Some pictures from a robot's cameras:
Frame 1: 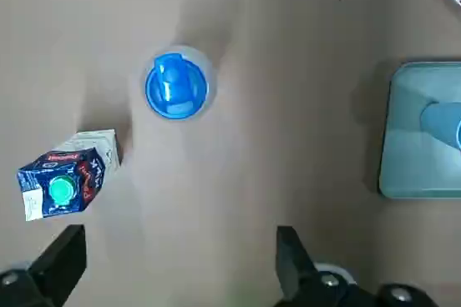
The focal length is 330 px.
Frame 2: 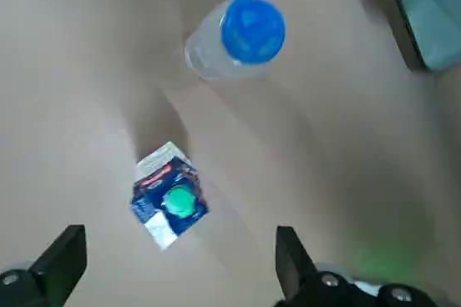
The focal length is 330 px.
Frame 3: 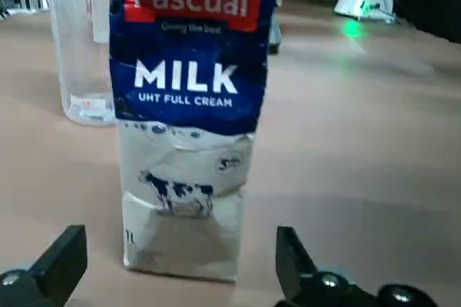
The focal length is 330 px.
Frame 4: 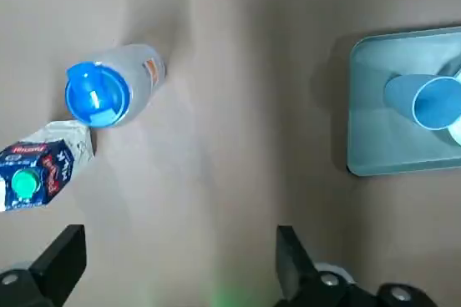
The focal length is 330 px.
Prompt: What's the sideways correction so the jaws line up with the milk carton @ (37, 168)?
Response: Left by 20.1 centimetres

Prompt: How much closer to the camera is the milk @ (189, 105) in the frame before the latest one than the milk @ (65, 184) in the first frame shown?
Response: 25.7 centimetres

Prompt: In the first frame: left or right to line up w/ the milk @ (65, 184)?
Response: Left

